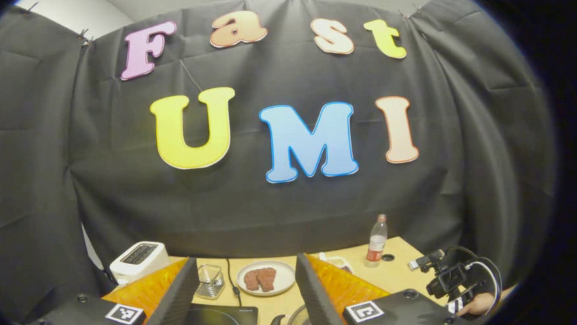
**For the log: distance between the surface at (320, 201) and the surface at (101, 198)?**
1019 millimetres.

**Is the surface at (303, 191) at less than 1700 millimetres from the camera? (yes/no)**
Yes.

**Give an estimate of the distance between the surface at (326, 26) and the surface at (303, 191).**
904 millimetres.

